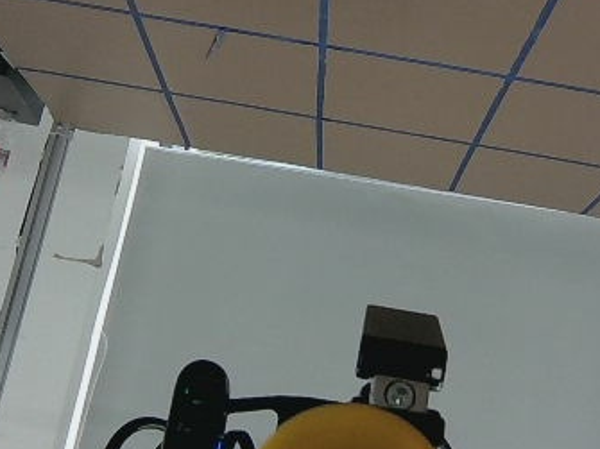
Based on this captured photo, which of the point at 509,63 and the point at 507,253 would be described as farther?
the point at 507,253

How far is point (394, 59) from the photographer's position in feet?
3.486

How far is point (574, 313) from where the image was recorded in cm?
240.6

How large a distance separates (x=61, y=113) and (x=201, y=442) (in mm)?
1222

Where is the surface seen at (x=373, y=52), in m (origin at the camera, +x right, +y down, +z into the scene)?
(0.093, -0.218, 1.056)

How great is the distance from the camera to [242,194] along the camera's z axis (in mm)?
2564

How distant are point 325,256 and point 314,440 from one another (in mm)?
2330

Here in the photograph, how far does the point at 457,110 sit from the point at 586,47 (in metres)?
0.252

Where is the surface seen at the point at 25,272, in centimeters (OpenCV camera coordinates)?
(-46.8, 8.3, 144.0)

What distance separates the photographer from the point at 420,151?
134.7cm

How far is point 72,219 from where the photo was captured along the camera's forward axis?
257.0 cm

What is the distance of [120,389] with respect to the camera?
2.450 m

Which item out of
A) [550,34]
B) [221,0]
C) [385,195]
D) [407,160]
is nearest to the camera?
[550,34]

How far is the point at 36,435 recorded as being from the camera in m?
2.440

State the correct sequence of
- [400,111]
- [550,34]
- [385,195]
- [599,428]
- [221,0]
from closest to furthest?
[550,34] → [221,0] → [400,111] → [599,428] → [385,195]

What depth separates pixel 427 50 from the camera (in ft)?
3.365

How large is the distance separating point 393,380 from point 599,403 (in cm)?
226.8

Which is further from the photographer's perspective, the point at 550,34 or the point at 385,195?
the point at 385,195

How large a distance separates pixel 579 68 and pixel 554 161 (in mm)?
313

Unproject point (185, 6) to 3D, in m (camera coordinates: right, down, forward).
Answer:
(-0.139, -0.267, 1.026)

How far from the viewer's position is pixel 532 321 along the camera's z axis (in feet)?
7.900

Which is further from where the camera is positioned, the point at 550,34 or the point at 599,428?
the point at 599,428

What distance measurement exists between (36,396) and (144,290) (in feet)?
1.425
